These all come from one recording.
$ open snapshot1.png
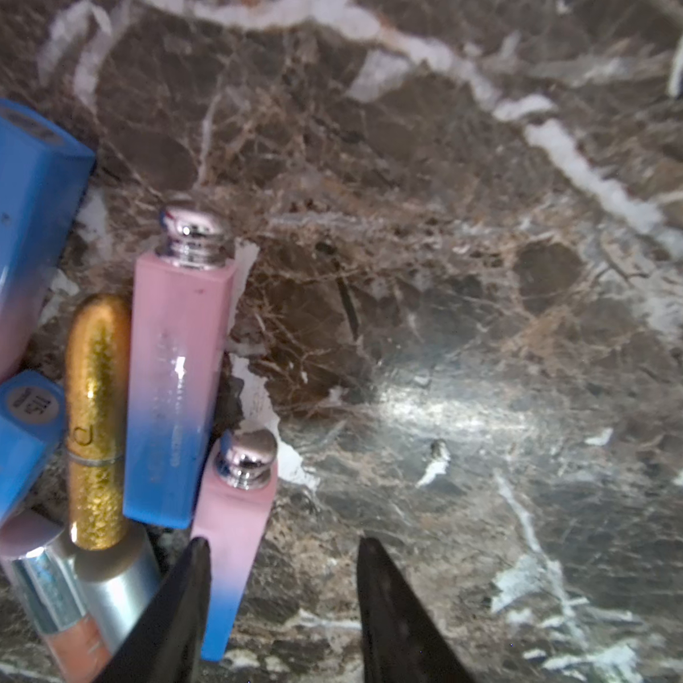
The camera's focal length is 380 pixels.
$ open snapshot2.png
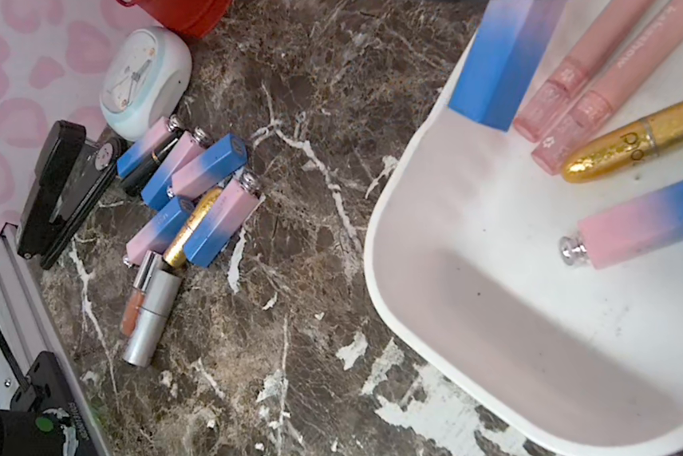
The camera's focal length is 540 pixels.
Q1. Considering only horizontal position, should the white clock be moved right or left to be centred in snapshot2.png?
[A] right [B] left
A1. [A]

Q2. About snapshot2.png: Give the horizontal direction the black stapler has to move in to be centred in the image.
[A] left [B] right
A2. [B]

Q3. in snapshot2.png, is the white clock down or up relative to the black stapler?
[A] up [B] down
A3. [A]

